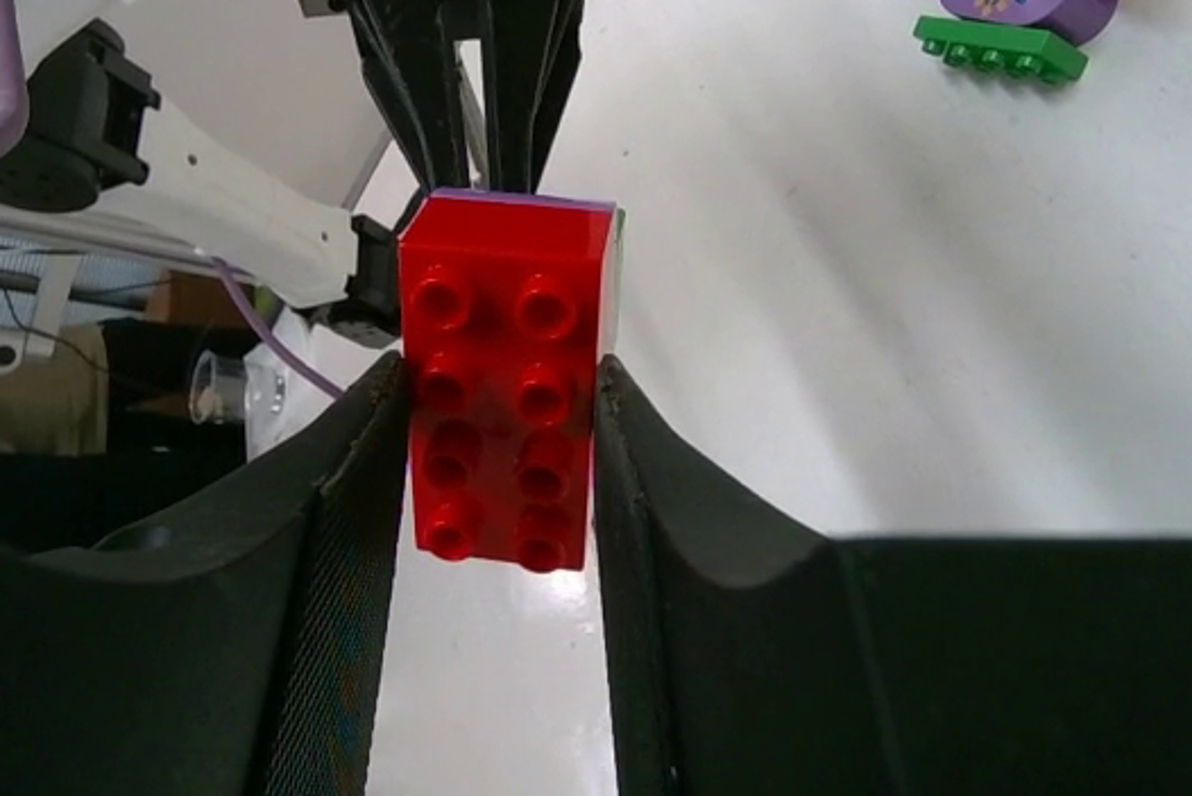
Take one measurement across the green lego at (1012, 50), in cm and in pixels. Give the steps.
Physical span ≈ 6.9 cm
Edges: (914, 32), (1085, 64)
Apparent span = √((1085 - 914)² + (64 - 32)²) = 174 px
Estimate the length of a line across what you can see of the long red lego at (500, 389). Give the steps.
Physical span ≈ 6.3 cm
Edges: (490, 558), (512, 196)
Apparent span = √((512 - 490)² + (558 - 196)²) = 363 px
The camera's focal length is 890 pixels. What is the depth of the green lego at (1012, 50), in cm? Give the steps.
Depth = focal length × physical span / apparent span = 890 × 6.9 / 174 = 35.3 cm
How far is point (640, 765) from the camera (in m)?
0.079
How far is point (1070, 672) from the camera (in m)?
0.031
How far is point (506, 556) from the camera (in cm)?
15.6
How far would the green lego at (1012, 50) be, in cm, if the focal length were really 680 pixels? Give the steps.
Depth = focal length × physical span / apparent span = 680 × 6.9 / 174 = 27.0 cm
